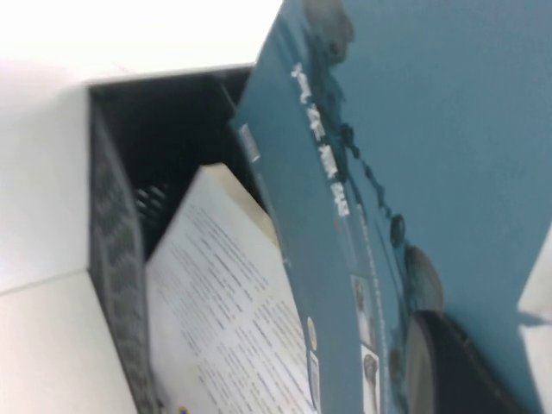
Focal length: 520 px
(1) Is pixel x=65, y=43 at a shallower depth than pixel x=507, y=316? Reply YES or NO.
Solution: NO.
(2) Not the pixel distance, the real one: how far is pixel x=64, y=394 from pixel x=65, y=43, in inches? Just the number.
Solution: 11.5
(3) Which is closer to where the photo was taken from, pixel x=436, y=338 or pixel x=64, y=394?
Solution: pixel x=436, y=338
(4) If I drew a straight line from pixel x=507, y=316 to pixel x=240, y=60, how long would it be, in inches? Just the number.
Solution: 12.5
